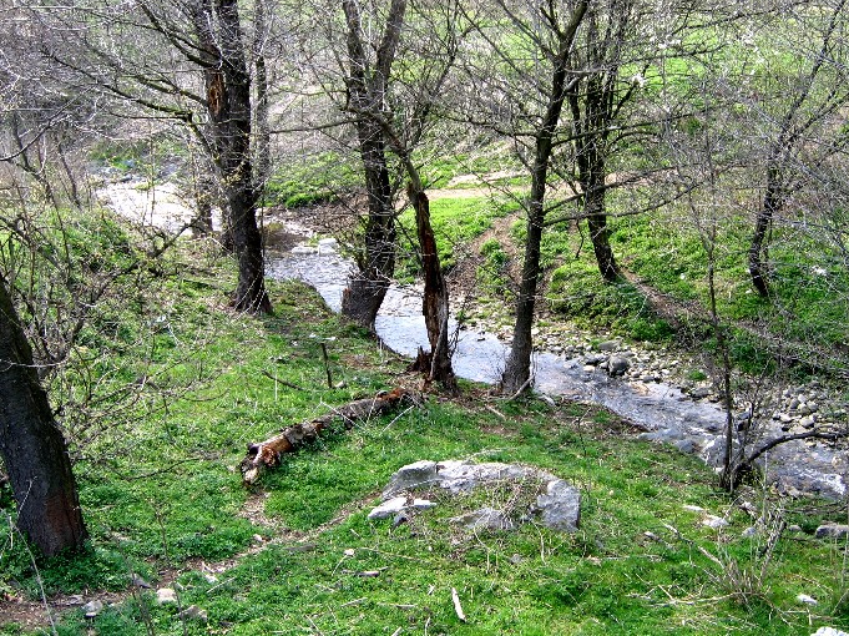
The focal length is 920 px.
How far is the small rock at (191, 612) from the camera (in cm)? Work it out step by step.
Opposite edges: (179, 614), (207, 616)
Physical size ≈ 18.4 cm
Size in pixels = √((207 - 179)² + (616 - 614)²) = 28 px
Depth = focal length × physical size / size in pixels = 920 × 18.4 / 28 = 604.6 cm
